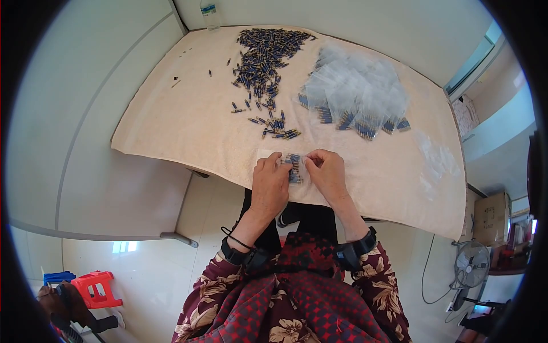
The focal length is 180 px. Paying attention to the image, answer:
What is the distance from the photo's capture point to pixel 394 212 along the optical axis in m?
0.354

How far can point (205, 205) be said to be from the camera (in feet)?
3.811

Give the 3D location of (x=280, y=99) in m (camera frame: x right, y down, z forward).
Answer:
(0.018, -0.203, 0.443)

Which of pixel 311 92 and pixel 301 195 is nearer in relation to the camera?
pixel 301 195

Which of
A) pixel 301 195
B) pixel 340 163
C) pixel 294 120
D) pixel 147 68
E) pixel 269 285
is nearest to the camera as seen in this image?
pixel 269 285

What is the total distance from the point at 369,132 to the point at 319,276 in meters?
0.383

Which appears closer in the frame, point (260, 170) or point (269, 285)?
point (269, 285)

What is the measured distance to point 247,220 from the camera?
0.337 meters

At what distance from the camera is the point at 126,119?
468 mm

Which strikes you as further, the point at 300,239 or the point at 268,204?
the point at 300,239

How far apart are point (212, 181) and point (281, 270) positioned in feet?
3.124

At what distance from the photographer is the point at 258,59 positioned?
47.4cm

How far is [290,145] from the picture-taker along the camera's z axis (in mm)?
407

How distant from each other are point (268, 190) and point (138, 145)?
451 mm

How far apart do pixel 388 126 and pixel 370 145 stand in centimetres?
9.6

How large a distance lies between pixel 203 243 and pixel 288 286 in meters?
0.966

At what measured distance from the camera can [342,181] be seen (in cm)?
32.3

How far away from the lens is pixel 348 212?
0.302 metres

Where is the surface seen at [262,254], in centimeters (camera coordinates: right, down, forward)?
(-2.6, 17.0, 34.7)

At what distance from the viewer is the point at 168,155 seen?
41.3 centimetres

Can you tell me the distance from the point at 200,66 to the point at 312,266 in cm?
74.4

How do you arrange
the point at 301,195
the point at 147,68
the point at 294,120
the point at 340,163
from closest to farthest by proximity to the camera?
the point at 340,163
the point at 301,195
the point at 294,120
the point at 147,68

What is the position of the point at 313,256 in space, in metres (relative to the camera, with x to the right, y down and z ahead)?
(0.115, 0.238, 0.465)
